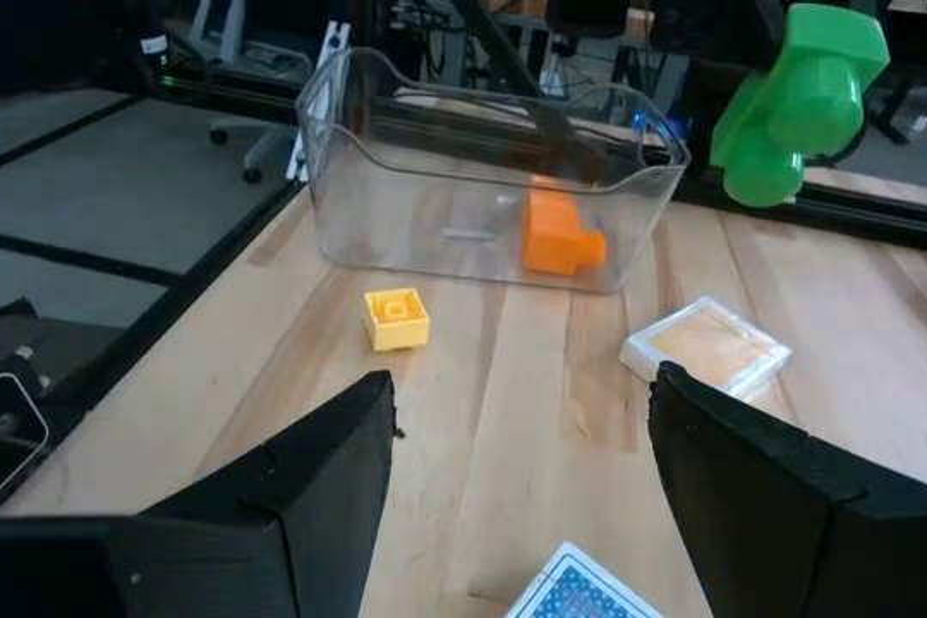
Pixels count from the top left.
If I want to set a napkin beside the orange dotted die at (562,248) on the side away from the small yellow brick at (395,316), which side of the orange dotted die at (562,248) is that in the image, right or left?
Answer:
Right.
An arrow in the image starts at the small yellow brick at (395,316) and ends at the orange dotted die at (562,248). Ignoring vertical movement, which way does it point, left or right?
Answer:
Right.
